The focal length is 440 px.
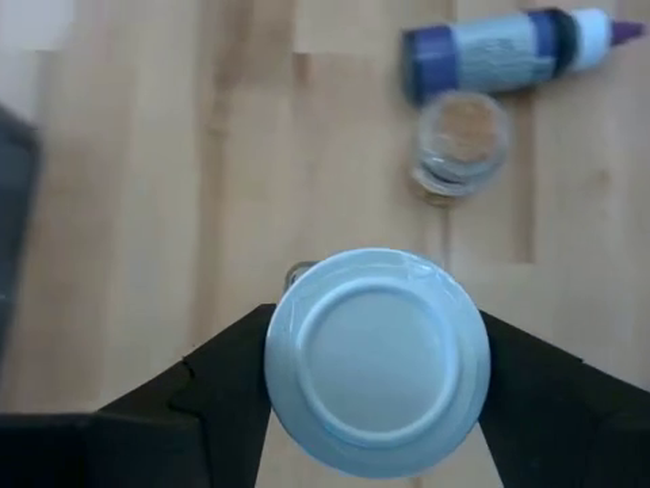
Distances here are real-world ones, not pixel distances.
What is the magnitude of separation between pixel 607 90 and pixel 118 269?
0.278 meters

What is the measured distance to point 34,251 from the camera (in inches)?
9.31

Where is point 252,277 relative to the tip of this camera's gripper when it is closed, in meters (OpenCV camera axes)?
(-0.049, -0.003, 0.119)

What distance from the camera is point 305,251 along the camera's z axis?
0.750 ft

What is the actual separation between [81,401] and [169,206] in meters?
0.110

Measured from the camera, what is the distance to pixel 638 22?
0.774ft

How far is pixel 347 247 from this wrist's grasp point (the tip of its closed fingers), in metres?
0.120

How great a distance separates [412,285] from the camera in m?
0.085

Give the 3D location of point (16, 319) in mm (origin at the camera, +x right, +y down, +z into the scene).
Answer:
(-164, 40, 232)

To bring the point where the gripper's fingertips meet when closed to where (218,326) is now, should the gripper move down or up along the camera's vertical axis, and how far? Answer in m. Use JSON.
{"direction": "down", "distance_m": 0.022}

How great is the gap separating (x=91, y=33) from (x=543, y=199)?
0.268 meters

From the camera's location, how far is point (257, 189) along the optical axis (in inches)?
9.24

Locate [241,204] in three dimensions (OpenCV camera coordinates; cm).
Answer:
(-4.4, -2.1, 23.4)

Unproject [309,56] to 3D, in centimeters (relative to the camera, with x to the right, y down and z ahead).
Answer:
(-0.9, -10.4, 24.4)

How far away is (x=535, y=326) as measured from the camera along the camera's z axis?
217 mm

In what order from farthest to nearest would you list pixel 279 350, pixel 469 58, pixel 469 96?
pixel 469 58
pixel 469 96
pixel 279 350

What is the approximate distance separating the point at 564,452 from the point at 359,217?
171 millimetres

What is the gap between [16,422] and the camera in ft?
0.117

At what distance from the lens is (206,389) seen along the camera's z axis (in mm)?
65

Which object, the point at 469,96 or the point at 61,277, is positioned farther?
the point at 61,277

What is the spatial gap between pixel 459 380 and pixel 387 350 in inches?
0.58

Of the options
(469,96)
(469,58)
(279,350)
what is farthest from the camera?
(469,58)

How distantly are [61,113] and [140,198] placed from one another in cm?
7.0

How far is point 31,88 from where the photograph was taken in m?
0.250

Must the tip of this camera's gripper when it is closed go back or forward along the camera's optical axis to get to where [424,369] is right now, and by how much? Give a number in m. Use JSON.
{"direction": "back", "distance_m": 0.026}

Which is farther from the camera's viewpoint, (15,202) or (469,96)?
(15,202)

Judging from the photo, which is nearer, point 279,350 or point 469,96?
point 279,350
